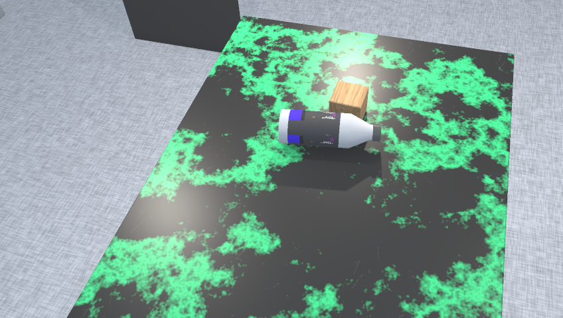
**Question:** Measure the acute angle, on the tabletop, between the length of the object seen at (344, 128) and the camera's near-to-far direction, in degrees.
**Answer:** Around 78°

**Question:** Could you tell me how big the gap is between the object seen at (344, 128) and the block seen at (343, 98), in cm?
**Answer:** Around 0.4cm

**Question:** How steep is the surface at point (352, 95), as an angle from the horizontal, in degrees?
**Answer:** Around 0°

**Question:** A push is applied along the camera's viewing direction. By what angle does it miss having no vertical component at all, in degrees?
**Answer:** Around 50°

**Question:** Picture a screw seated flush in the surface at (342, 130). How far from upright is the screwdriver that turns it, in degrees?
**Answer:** Around 42°

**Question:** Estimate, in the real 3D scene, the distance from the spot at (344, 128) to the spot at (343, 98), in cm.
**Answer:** Around 6.7cm

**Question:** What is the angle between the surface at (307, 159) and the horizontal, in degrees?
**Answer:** Around 0°

